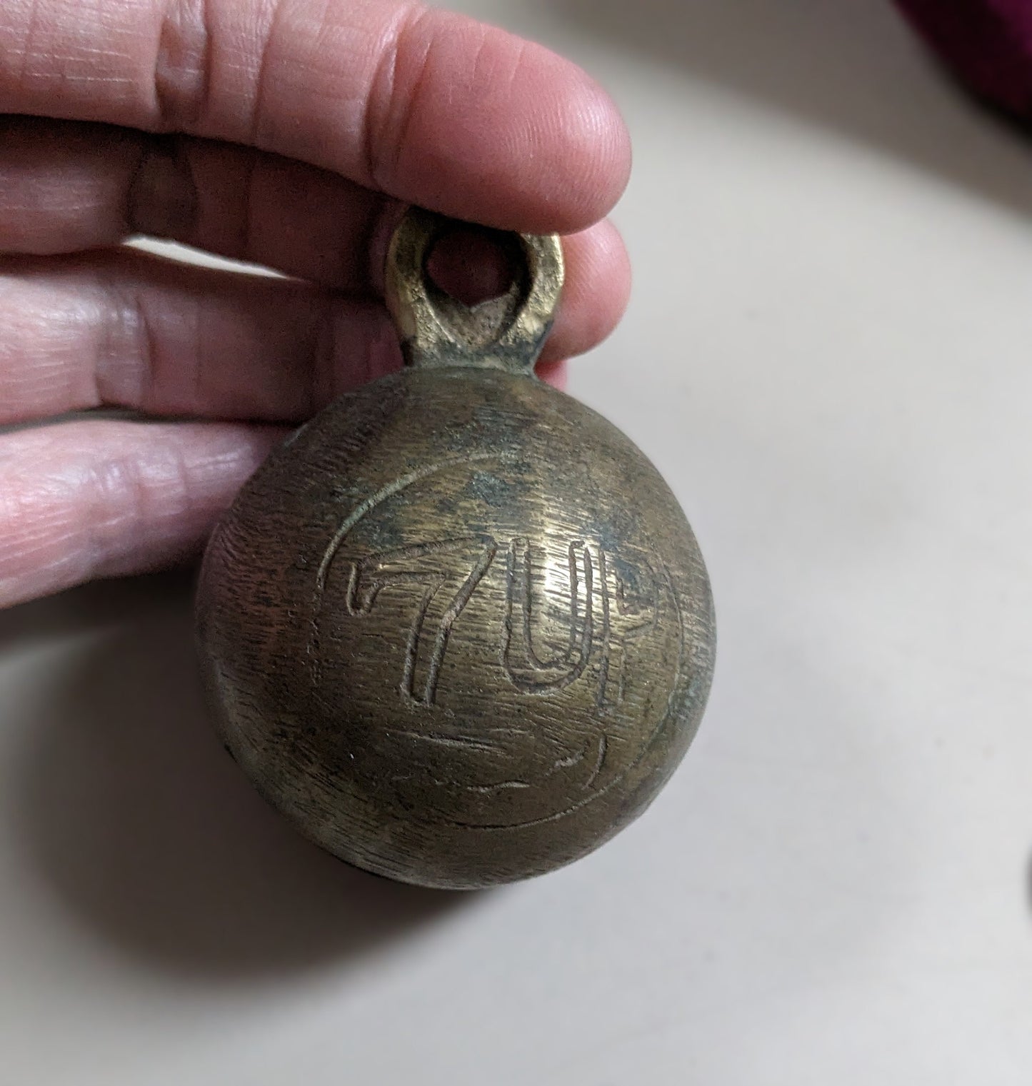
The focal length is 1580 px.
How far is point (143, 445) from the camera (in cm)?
18.6
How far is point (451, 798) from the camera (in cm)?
14.7
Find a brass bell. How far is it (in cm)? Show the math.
Position in the image: (458, 605)
Endpoints: (452, 887), (458, 225)
Size in the image = √((458 − 452)² + (887 − 225)²) = 662 px
Real size ≈ 6.3 cm
Distance = focal length × real size / size in the image = 1580 × 6.3 / 662 = 15.0 cm
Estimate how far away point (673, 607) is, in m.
0.154
